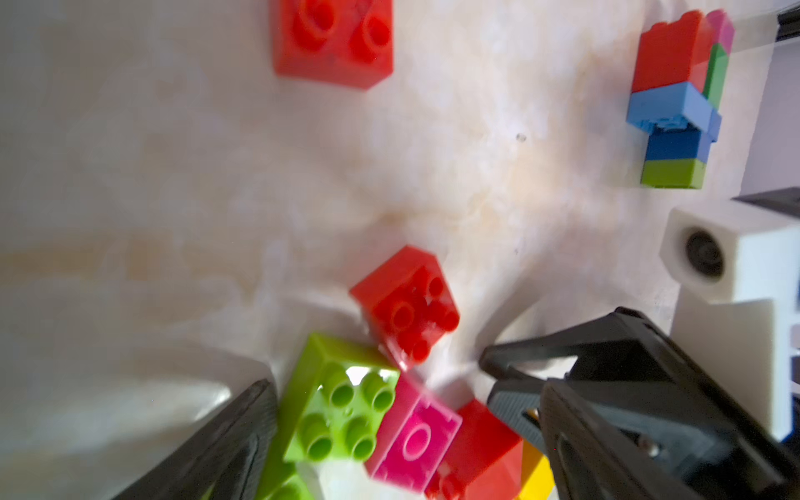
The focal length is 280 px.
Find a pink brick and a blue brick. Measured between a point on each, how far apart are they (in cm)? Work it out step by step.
Pink brick: at (420, 426), depth ≈ 11.5 cm
Blue brick: at (671, 108), depth ≈ 19.5 cm
Offset across the image ≈ 24.0 cm
Depth offset = 19.5 - 11.5 = 8.0 cm
Total distance = √(offset across the image² + depth offset²) = √(24.0² + 8.0²) = 25.3 cm
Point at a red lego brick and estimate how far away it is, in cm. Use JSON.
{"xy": [673, 56], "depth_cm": 19.5}
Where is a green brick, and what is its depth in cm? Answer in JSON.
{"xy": [668, 174], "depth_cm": 23.2}
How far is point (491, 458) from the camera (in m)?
0.137
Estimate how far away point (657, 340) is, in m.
0.154
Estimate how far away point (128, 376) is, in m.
0.077
